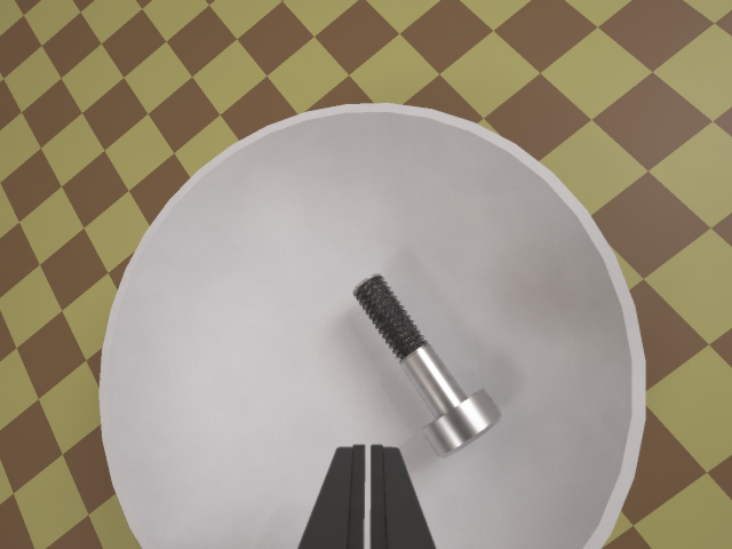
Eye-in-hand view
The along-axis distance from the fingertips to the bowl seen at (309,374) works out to 2.8 in.
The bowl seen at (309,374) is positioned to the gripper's left.
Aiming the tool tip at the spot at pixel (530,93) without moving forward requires 2.4 in to the right and 3.1 in up.
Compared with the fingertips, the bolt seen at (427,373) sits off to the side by 0.7 in to the right.
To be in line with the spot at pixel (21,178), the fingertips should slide 6.6 in to the left.
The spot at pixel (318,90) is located 6.1 in from the end effector's fingertips.
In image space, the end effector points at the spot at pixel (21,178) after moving up.
